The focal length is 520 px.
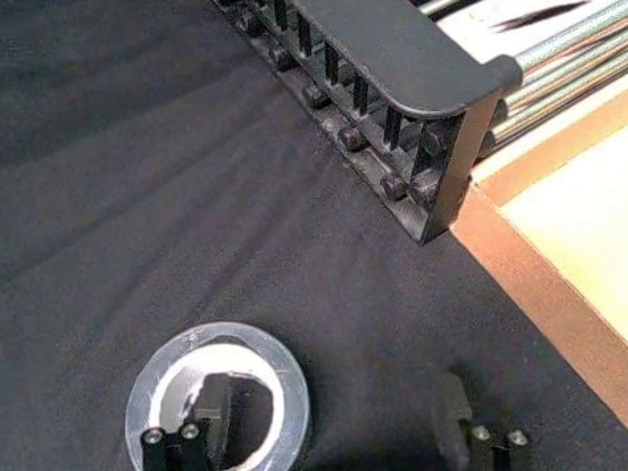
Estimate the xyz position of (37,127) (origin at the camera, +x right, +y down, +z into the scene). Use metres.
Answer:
(-0.141, -0.055, 0.264)

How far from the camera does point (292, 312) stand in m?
0.21

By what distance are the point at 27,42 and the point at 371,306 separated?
0.822 feet

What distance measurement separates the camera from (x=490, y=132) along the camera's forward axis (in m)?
0.18

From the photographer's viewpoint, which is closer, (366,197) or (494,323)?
(494,323)

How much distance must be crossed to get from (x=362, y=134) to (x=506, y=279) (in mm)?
86

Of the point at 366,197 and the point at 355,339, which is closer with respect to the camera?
the point at 355,339

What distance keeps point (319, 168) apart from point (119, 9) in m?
0.17

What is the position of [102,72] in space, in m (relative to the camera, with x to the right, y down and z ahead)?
(-0.115, -0.089, 0.281)

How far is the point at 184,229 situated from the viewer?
229 millimetres

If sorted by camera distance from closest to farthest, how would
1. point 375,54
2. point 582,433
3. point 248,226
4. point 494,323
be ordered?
1. point 375,54
2. point 582,433
3. point 494,323
4. point 248,226

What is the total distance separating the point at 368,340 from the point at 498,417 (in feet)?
0.17

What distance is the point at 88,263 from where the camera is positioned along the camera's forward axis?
22.3 cm

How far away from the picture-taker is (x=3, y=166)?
0.829 ft

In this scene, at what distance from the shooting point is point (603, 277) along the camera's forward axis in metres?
0.20

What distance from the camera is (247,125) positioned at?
0.26 m

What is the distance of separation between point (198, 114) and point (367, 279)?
123mm

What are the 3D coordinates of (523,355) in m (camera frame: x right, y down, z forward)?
(0.078, 0.045, 0.193)

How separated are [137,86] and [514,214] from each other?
199mm

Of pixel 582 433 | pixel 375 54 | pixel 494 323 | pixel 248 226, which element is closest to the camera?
pixel 375 54

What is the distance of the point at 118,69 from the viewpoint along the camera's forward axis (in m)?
0.28

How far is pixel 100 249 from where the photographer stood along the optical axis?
227mm
